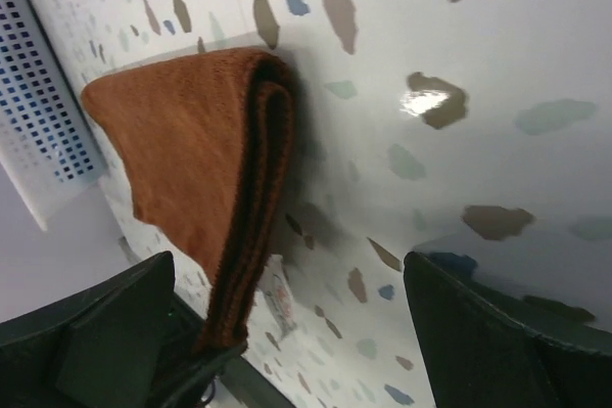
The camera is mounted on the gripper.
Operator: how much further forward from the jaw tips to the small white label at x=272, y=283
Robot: 56 millimetres or so.
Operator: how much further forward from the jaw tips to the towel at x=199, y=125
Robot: 79 millimetres or so.
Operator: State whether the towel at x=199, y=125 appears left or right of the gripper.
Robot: Should be left.
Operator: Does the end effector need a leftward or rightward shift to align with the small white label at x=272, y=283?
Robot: For the small white label at x=272, y=283, it's left.
